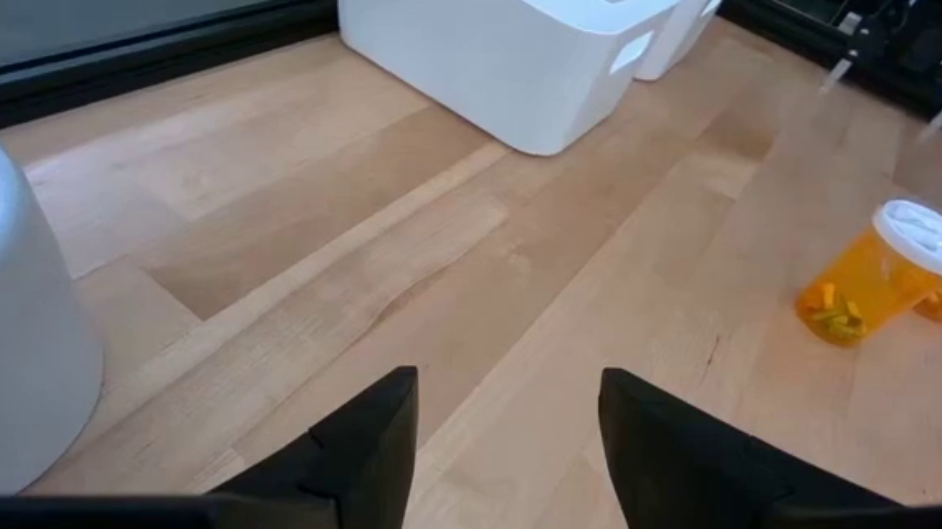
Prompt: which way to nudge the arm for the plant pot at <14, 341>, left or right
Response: Looks like left.

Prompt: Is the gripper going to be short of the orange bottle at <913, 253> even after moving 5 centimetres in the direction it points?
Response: yes

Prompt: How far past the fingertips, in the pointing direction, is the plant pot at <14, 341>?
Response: Close to 0.018 metres.

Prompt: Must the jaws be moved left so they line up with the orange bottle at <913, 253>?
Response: no

